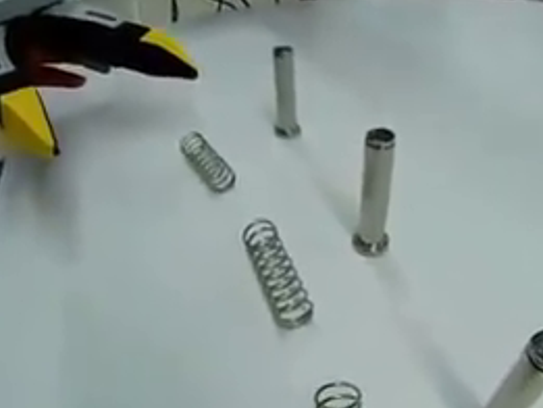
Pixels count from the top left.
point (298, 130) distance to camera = 284 mm.
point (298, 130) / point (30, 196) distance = 185 mm.
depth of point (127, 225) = 230 mm.
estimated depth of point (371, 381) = 146 mm.
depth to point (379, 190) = 176 mm.
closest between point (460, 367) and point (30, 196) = Point (460, 367).
